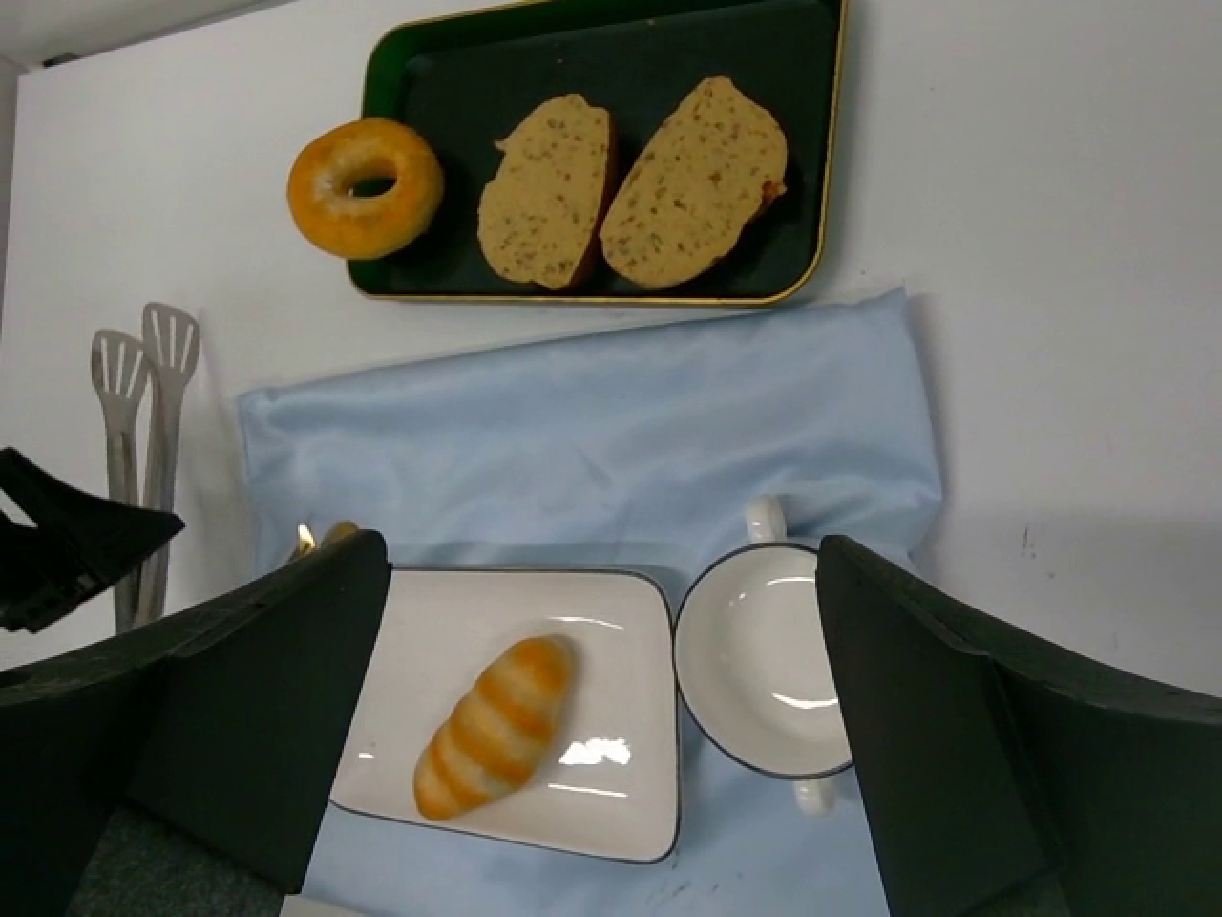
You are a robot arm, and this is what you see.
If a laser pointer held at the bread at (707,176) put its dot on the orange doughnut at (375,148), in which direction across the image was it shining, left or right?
Left
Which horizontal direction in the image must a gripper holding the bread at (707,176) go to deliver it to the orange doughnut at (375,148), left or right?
Left
